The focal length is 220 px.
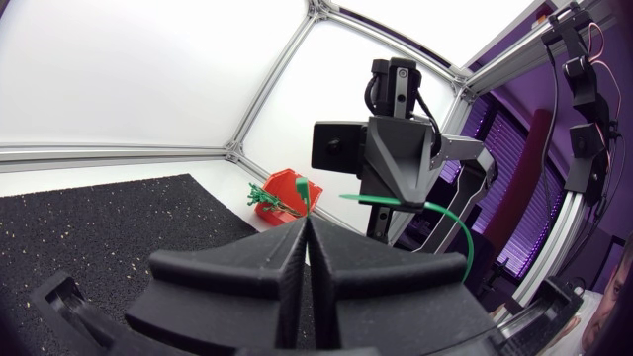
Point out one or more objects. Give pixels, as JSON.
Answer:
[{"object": "tie", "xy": [452, 215]}]

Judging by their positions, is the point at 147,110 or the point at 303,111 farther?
the point at 303,111

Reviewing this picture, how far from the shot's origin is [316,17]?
2.713 feet

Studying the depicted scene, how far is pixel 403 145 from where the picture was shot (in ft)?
0.487

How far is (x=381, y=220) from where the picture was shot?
0.622 ft

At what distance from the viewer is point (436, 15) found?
50.0cm

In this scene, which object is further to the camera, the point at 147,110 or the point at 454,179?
the point at 454,179

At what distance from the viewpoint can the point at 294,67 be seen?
88.1 centimetres

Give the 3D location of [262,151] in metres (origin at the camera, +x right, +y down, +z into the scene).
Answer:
(-0.186, -0.040, 0.928)

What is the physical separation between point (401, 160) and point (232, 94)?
0.747m

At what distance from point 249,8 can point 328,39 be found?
0.398 meters

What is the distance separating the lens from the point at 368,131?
15.7 centimetres

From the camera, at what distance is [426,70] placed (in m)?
0.767

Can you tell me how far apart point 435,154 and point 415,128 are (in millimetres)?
140

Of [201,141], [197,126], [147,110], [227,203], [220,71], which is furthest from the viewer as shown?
[201,141]

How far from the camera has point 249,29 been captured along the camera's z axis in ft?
2.040

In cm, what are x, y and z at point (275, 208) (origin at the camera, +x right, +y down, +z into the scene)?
(-7.5, 11.2, 52.6)

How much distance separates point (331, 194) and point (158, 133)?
2.139 feet
